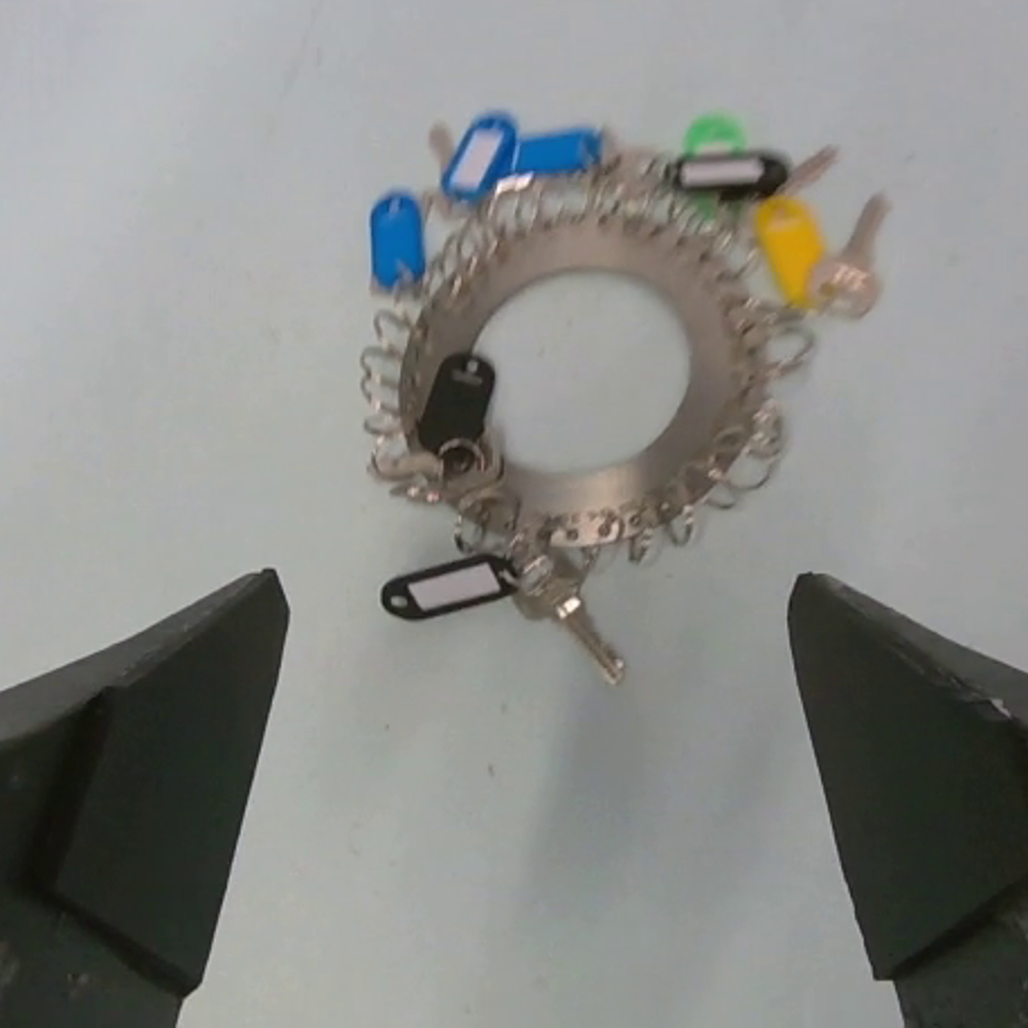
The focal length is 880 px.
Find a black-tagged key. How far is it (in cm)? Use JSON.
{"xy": [451, 590], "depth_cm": 31.4}
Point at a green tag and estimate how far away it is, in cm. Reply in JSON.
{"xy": [714, 133], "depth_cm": 36.8}
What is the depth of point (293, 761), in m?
0.310
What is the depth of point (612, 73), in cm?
39.1
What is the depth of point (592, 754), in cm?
29.0
